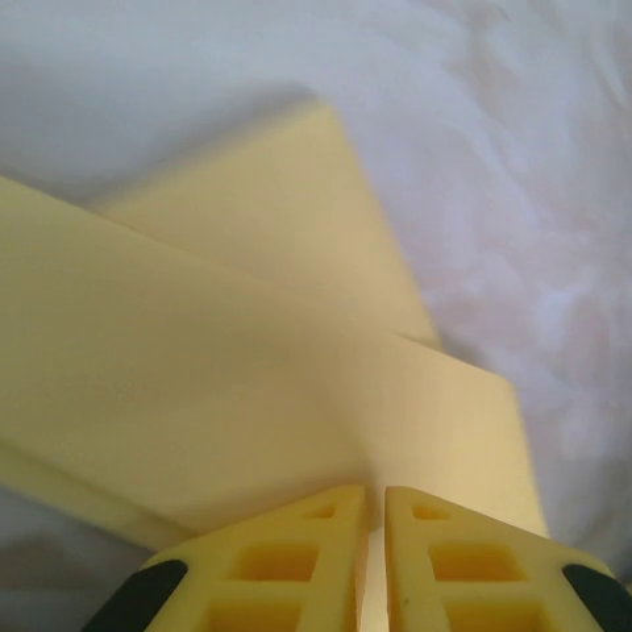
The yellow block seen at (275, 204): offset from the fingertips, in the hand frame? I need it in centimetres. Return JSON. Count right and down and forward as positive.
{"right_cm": -1.6, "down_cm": -5.2, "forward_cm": 1.2}
